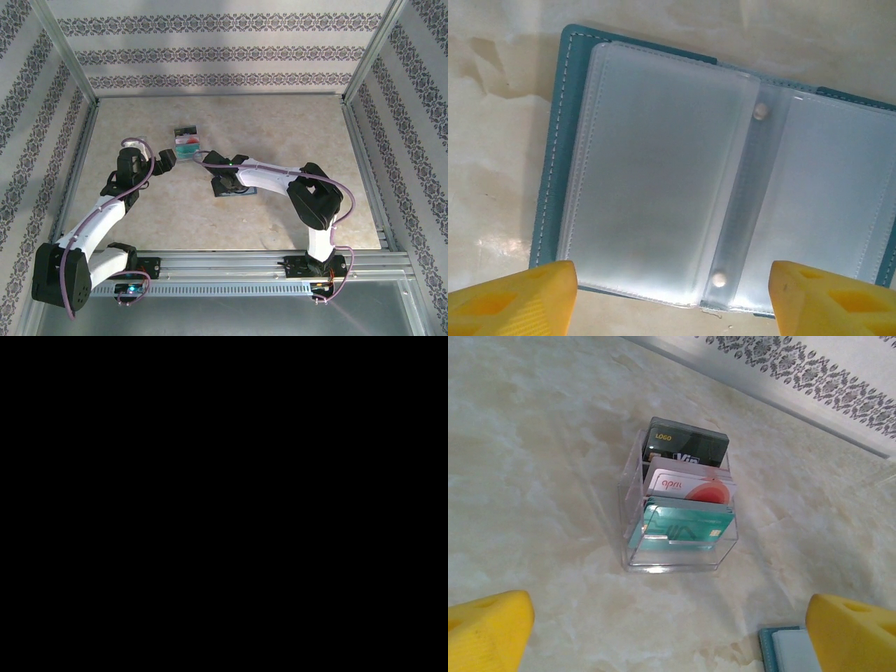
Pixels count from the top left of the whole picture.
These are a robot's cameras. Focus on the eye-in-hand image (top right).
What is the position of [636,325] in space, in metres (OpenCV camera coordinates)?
(-0.017, 0.071, 0.125)

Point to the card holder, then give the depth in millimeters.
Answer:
[659,182], 107 millimeters

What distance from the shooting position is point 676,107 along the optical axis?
0.10m

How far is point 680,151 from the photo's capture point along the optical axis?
106 mm

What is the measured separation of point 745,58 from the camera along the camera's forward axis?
0.367ft

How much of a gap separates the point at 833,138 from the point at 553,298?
11.5 cm

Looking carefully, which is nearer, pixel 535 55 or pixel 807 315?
pixel 807 315

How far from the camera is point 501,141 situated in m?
0.11

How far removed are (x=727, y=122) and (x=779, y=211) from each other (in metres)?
0.04

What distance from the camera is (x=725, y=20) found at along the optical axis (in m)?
0.11

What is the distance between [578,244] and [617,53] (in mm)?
75

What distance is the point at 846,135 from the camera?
0.11 meters

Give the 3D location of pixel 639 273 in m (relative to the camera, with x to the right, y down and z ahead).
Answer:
(-0.013, 0.042, 0.112)

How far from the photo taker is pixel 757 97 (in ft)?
0.35

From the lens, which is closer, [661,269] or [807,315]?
[807,315]

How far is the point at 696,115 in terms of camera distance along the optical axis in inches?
4.10

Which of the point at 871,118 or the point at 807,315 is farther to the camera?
the point at 871,118

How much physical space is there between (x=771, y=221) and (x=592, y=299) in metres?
0.09
